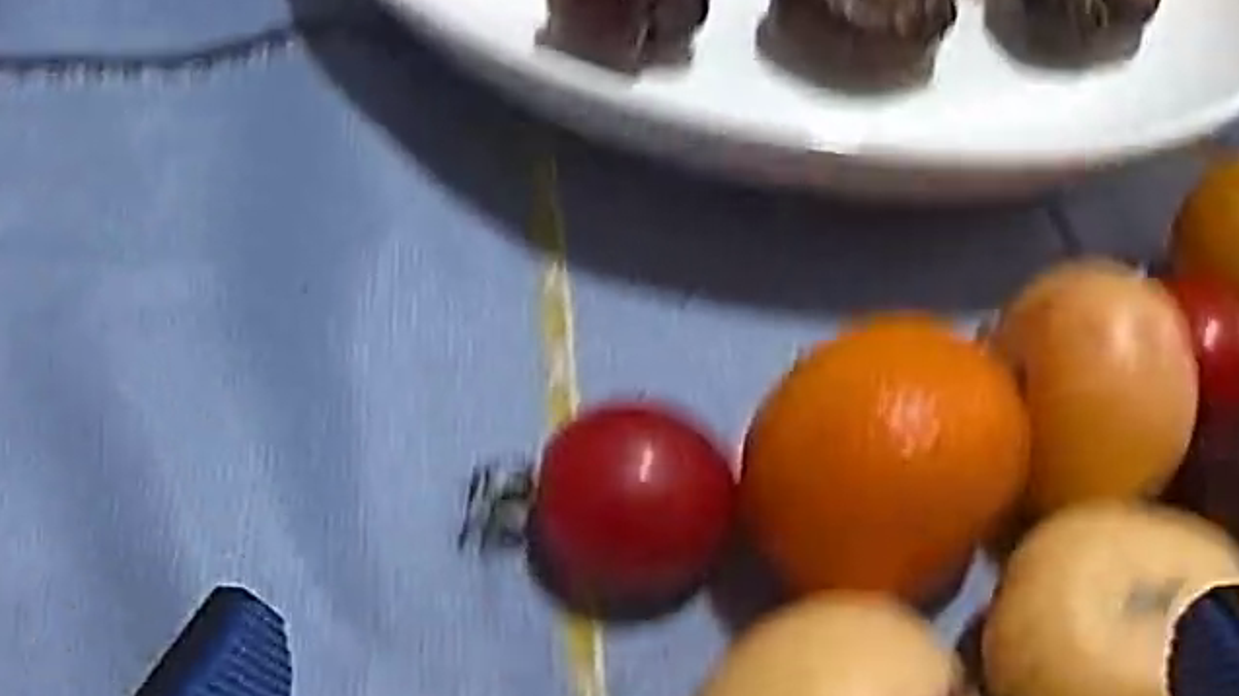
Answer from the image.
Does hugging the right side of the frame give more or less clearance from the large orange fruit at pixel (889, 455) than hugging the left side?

less

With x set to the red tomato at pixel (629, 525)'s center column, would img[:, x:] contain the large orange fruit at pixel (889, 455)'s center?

yes

